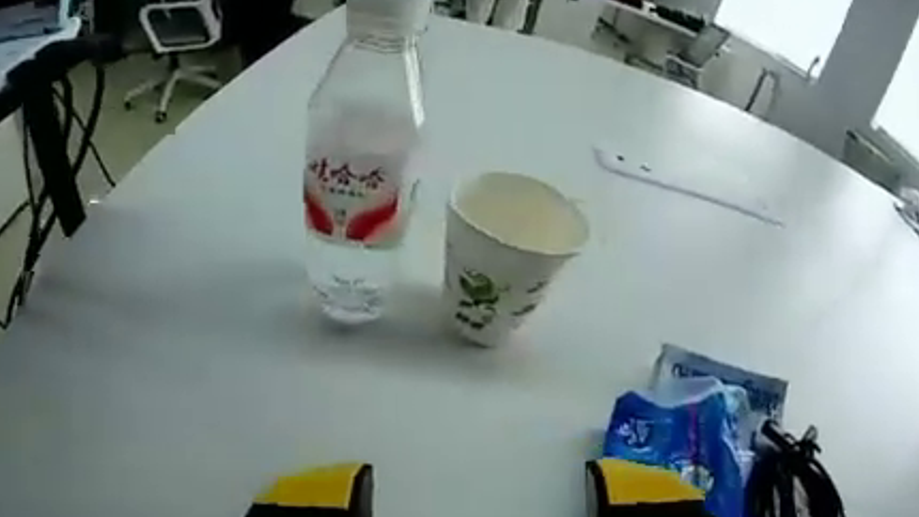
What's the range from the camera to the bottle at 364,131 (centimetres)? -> about 17.0 centimetres
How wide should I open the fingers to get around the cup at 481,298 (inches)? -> about 2.3 inches
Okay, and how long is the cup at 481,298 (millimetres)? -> about 89 millimetres
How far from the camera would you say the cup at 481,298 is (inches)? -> about 8.9 inches
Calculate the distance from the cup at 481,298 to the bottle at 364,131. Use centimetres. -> about 10.2 centimetres
